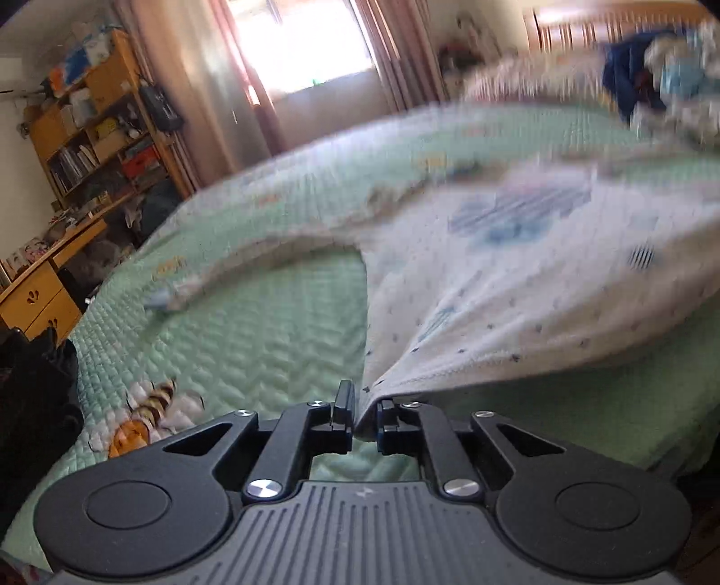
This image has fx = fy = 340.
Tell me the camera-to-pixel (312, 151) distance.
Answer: 131.3 cm
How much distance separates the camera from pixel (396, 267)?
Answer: 32.2 cm
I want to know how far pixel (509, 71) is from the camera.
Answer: 116.2 cm
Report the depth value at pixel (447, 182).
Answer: 48.5 cm
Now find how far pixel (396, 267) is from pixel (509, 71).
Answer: 150.5 cm
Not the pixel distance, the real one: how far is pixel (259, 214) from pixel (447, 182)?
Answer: 42.1 cm
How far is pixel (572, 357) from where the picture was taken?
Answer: 16.1 cm
